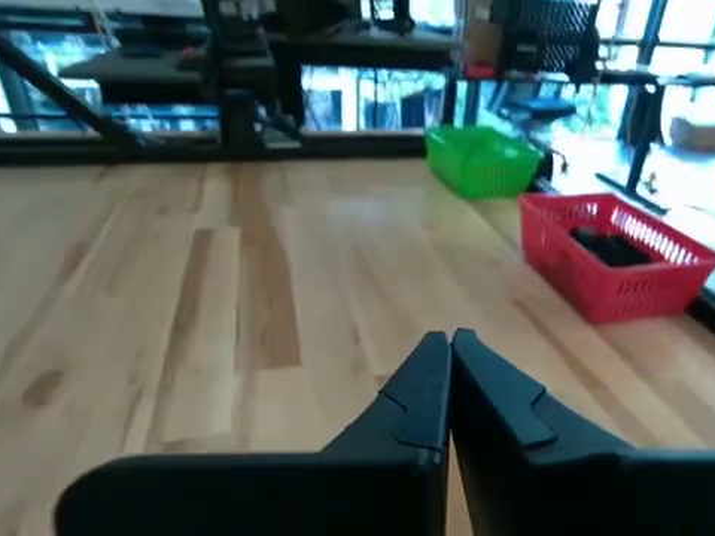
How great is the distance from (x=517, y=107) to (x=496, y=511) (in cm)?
375.9

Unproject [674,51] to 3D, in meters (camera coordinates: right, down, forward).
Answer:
(2.628, -1.806, 3.738)

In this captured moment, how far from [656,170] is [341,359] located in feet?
13.02

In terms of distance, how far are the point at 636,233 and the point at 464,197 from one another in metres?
0.22

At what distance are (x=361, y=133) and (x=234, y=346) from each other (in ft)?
1.78

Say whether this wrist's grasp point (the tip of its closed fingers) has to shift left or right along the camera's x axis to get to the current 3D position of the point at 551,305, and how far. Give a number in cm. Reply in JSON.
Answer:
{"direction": "right", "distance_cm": 14.0}

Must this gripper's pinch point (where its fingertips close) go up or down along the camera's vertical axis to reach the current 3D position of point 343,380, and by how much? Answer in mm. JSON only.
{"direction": "down", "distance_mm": 53}

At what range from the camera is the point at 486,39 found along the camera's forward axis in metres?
2.16

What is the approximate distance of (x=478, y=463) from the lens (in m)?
0.07

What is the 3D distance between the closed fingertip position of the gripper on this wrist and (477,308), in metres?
0.29

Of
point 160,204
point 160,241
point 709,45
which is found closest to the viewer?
point 160,241

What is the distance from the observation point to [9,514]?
23.6cm

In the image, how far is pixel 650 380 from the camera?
12.18 inches

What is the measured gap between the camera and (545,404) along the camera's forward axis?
6.7 cm

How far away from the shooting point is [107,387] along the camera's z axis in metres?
0.31

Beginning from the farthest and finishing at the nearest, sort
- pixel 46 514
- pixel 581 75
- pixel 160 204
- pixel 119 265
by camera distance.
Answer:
pixel 581 75 → pixel 160 204 → pixel 119 265 → pixel 46 514

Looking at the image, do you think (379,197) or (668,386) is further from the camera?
(379,197)

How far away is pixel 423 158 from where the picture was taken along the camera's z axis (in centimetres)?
74.9

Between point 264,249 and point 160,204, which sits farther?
point 160,204

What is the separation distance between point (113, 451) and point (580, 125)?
158.94 inches

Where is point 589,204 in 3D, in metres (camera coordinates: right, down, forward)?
(0.234, -0.064, 0.465)

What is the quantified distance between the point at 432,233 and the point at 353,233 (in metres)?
0.08

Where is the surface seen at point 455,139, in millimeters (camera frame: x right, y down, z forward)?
(144, -189, 697)

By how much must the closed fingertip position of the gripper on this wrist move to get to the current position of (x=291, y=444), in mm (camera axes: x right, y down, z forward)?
(-57, 78, 161)

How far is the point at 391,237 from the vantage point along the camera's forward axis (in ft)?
1.63

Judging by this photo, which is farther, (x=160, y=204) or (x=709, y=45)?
(x=709, y=45)

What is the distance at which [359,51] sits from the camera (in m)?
0.98
